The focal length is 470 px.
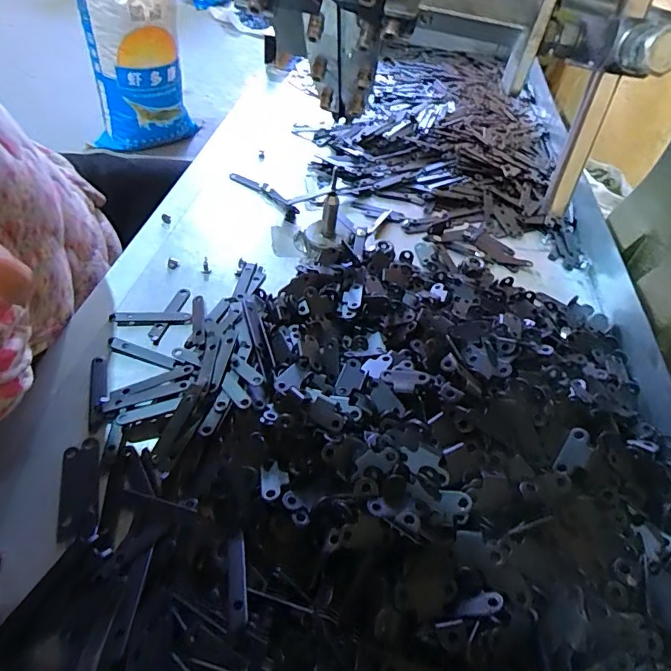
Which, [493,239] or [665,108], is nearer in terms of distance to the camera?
[493,239]

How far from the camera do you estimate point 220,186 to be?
1.467ft

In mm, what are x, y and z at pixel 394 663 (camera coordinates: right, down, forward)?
(23, 129, 183)

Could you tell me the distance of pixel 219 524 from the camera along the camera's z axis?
9.11 inches

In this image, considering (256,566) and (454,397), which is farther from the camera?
(454,397)

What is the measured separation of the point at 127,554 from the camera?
0.709 feet

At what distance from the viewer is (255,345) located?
0.993 feet

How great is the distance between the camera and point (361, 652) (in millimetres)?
184

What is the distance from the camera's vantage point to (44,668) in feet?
0.614

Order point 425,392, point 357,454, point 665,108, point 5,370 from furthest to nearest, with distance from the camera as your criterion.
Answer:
point 665,108 > point 425,392 > point 357,454 > point 5,370

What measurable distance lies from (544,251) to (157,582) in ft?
1.336

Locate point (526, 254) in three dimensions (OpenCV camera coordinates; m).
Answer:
(0.177, -0.075, 0.431)

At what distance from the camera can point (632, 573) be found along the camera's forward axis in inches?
8.18

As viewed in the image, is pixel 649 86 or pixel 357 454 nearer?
pixel 357 454

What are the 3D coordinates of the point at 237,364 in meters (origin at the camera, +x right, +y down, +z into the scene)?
(-0.061, 0.018, 0.288)

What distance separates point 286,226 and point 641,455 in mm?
313

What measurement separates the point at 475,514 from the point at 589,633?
0.061 metres

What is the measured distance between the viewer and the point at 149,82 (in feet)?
5.780

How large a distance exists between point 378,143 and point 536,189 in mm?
178

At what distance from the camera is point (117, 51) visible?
1647 millimetres

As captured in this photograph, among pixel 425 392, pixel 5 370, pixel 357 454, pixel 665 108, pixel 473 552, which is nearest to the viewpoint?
pixel 5 370

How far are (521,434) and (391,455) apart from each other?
2.85 inches

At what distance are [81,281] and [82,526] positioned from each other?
221mm
